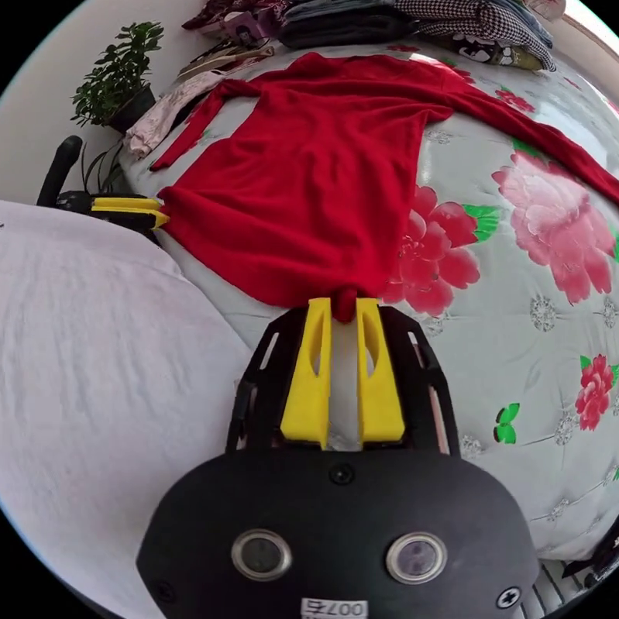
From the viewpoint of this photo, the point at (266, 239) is twenty-two centimetres away.
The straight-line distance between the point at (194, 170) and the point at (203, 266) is twenty centimetres.
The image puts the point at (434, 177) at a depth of twenty centimetres.
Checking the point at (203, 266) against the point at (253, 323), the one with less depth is the point at (253, 323).
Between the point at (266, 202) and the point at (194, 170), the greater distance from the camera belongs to the point at (194, 170).
